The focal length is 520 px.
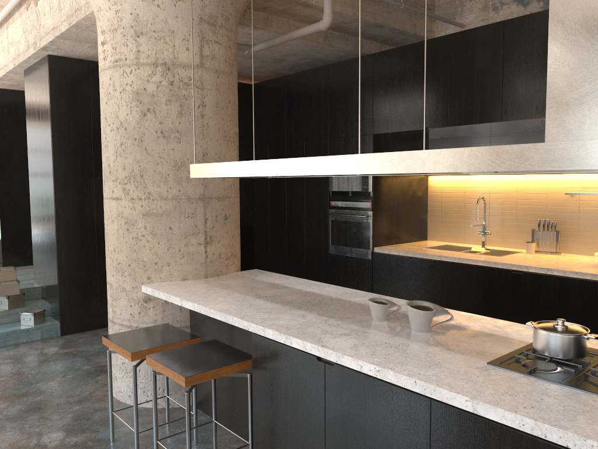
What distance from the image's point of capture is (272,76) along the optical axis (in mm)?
7370

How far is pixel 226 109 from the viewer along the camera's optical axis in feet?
13.0

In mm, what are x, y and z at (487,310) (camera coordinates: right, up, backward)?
(1696, -773, -4648)

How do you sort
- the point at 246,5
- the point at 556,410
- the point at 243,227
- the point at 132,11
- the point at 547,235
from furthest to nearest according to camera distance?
1. the point at 243,227
2. the point at 547,235
3. the point at 246,5
4. the point at 132,11
5. the point at 556,410

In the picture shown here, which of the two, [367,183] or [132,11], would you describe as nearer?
[132,11]

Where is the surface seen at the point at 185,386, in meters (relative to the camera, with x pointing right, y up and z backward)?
(-0.57, -0.81, -2.59)

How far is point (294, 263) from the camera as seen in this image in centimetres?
667

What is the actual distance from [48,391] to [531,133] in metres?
5.06

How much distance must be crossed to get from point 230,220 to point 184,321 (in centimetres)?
84

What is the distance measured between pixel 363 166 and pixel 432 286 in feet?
10.1

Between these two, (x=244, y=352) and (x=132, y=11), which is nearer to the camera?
(x=244, y=352)

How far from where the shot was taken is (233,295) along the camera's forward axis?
10.8 feet

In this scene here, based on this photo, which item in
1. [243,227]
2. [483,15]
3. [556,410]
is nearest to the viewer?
[556,410]

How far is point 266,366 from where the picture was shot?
2.58 metres

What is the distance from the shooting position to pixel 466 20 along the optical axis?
5757 millimetres

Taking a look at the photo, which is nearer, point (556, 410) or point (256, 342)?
point (556, 410)

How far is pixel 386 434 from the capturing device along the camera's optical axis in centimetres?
200

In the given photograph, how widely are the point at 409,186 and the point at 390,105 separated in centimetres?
109

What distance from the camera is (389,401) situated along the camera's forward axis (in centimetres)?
198

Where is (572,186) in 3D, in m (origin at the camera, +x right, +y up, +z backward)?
(2.64, 0.36, -5.01)

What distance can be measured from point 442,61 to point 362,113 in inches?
42.0

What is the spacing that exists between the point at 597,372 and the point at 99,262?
17.1ft

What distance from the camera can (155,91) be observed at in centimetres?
367
